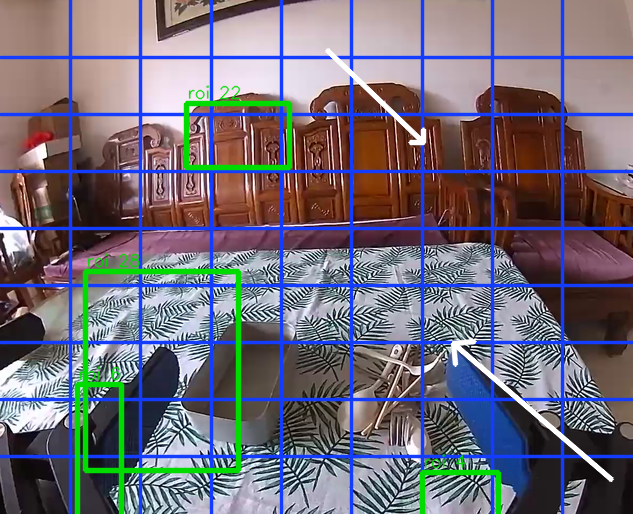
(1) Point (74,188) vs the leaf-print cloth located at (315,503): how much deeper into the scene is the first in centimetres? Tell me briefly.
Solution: Roughly 128 centimetres.
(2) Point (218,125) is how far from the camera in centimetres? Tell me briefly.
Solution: About 159 centimetres.
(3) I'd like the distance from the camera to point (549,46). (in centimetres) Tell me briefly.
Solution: Close to 111 centimetres.
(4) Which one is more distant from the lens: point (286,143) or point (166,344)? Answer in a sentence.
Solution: Point (286,143) is further.
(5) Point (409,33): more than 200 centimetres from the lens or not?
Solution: No
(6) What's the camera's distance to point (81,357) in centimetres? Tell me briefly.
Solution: About 54 centimetres from the camera.
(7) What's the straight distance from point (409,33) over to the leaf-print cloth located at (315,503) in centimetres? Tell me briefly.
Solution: Straight line: 174 centimetres.
